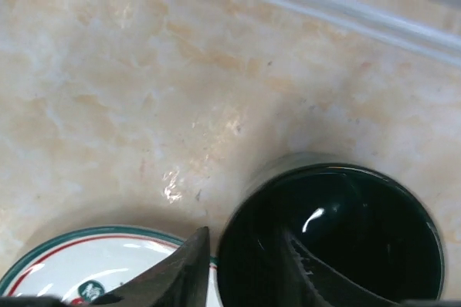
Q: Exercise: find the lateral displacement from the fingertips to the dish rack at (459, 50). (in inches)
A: right: 4.8
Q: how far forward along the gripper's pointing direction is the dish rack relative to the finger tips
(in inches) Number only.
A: 3.9
